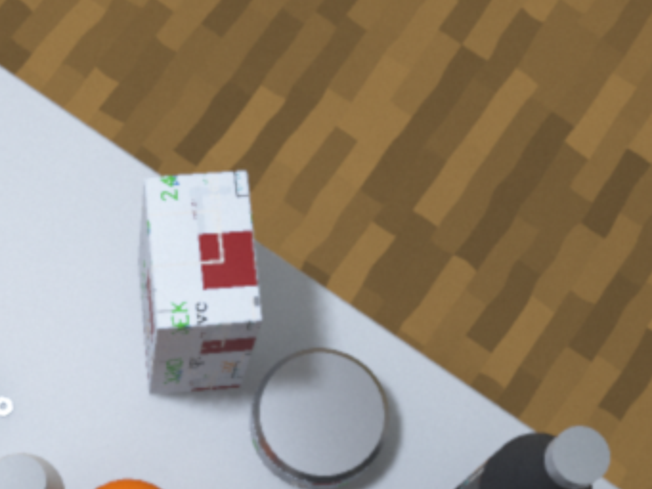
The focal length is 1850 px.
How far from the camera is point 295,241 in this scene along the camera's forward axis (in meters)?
1.955

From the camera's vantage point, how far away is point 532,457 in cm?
99.4

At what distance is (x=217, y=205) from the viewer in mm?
1028

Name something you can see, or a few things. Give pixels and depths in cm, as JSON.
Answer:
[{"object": "can", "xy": [318, 419], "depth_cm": 113.6}]

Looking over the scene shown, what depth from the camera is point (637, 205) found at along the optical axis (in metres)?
2.012

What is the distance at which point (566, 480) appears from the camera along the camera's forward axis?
943mm

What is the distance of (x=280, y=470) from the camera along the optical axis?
3.719ft

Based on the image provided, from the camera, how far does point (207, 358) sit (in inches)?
42.67
